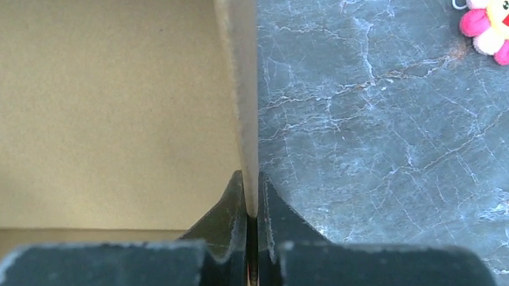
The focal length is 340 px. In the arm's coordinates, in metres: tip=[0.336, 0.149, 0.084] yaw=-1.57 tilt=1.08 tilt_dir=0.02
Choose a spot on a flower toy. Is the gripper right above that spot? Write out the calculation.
Flower toy: pixel (502, 19)
Where the gripper would land: (260, 188)
Gap right in the image ≈ 0.155 m
Gap up in the image ≈ 0.102 m
Image right, in the arm's axes = (cos(yaw), sin(yaw)) = (cos(-1.57), sin(-1.57)) = (0.001, -1.000)
Image up, in the arm's axes = (-sin(yaw), cos(yaw)) = (1.000, 0.001)
Move = gap right × image right + gap up × image up = 0.155 × (0.001, -1.000) + 0.102 × (1.000, 0.001) = (0.102, -0.155) m
Target = tip + move = (0.336, 0.149) + (0.102, -0.155) = (0.438, -0.006) m
Length of the move = √(0.102² + (-0.155)²) = 0.186 m
Lined up (within 0.02 m)? 0.186 ≥ 0.02, so no
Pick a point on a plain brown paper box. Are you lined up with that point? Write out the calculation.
Plain brown paper box: pixel (119, 39)
Where the gripper would land: (260, 188)
Gap right in the image ≈ -0.053 m
Gap up in the image ≈ 0.054 m
Image right, in the arm's axes = (cos(yaw), sin(yaw)) = (cos(-1.57), sin(-1.57)) = (0.001, -1.000)
Image up, in the arm's axes = (-sin(yaw), cos(yaw)) = (1.000, 0.001)
Move = gap right × image right + gap up × image up = -0.053 × (0.001, -1.000) + 0.054 × (1.000, 0.001) = (0.054, 0.053) m
Target = tip + move = (0.336, 0.149) + (0.054, 0.053) = (0.390, 0.202) m
Length of the move = √(0.054² + 0.053²) = 0.076 m
Lined up (within 0.02 m)? 0.076 ≥ 0.02, so no
